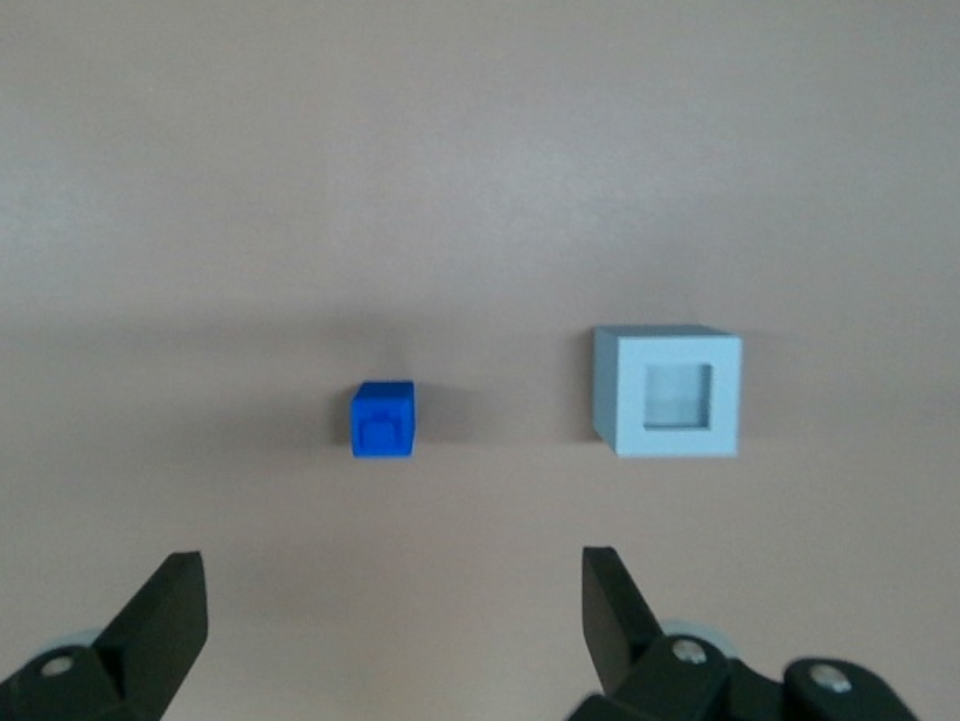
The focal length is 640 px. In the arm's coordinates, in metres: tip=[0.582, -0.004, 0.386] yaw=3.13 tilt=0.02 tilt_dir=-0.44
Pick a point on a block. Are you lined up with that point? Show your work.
Block: at (383, 403)
Spot straight below the gripper: (439, 333)
Gap right in the image ≈ -0.041 m
Gap up in the image ≈ -0.044 m
Image right, in the arm's axes = (cos(yaw), sin(yaw)) = (cos(3.13), sin(3.13)) = (-1.000, 0.012)
Image up, in the arm's axes = (-sin(yaw), cos(yaw)) = (-0.012, -1.000)
Move = gap right × image right + gap up × image up = -0.041 × (-1.000, 0.012) + (-0.044) × (-0.012, -1.000) = (0.042, 0.044) m
New position = tip + move = (0.582, -0.004) + (0.042, 0.044) = (0.624, 0.040) m
Distance to move = √(0.042² + 0.044²) = 0.061 m
Lined up (within 0.02 m)? 0.061 ≥ 0.02, so no
